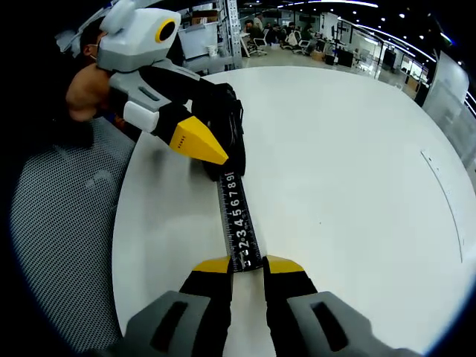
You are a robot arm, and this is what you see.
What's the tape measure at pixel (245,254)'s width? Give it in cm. 2.4 centimeters
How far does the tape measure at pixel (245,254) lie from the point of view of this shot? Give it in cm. 11.1 centimeters
